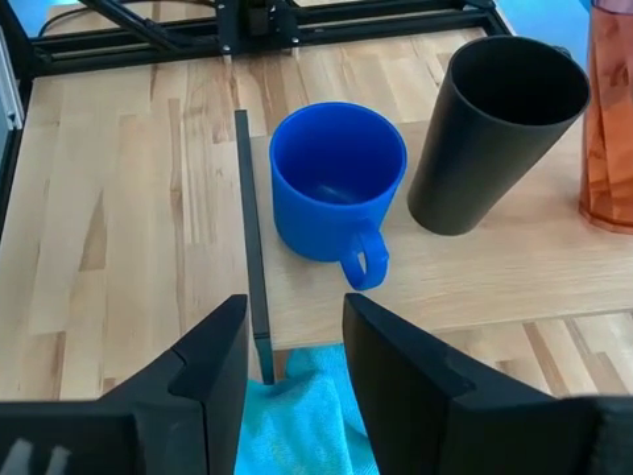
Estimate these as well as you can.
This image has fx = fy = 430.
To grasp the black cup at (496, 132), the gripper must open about 7.4 centimeters.
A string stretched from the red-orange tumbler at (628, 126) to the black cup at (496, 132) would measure 12.8 centimeters.
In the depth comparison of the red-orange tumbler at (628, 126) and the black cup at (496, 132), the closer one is the black cup.
